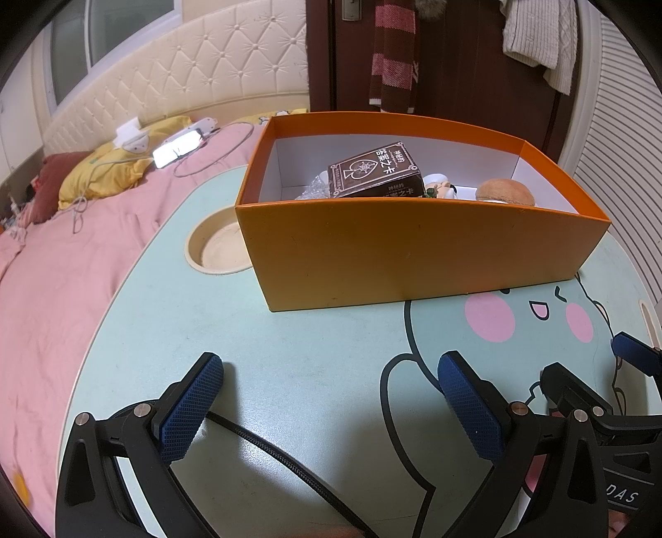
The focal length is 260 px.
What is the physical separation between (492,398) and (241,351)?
0.359 feet

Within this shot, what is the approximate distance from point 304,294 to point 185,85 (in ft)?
2.893

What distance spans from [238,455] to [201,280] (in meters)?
0.106

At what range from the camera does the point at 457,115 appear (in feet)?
1.719

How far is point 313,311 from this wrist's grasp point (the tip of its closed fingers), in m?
0.021

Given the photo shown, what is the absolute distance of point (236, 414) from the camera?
0.311 ft

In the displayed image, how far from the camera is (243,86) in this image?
0.549 metres

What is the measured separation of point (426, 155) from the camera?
0.181m

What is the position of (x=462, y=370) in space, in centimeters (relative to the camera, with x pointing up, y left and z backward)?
(-3.5, -5.1, -8.5)

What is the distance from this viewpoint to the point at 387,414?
96 mm

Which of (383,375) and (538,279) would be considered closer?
(383,375)

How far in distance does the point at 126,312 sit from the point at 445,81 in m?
0.766

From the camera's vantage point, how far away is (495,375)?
0.335ft

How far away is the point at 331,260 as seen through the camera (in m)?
0.106

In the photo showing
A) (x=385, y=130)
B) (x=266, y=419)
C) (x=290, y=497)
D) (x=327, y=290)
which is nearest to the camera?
(x=290, y=497)

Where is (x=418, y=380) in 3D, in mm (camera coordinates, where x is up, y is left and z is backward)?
(-45, -40, -105)

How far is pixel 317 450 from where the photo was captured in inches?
3.38

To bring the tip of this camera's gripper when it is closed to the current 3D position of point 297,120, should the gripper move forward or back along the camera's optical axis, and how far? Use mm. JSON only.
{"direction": "forward", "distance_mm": 31}

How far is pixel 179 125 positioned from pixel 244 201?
2.624 ft

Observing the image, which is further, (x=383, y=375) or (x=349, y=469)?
(x=383, y=375)

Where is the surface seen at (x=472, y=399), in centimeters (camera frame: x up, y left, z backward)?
(-4.1, -4.9, -7.2)

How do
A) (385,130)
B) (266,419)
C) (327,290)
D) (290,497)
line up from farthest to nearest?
(385,130) > (327,290) > (266,419) > (290,497)

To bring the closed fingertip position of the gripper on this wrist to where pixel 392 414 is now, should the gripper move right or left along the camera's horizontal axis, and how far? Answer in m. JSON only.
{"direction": "right", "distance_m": 0.026}

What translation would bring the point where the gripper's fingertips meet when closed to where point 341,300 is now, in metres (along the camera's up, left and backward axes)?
(0.025, -0.006, 0.002)

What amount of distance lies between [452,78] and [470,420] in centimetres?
73.3

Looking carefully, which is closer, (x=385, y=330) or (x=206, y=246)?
(x=385, y=330)

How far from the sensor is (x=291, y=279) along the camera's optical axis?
0.113 metres
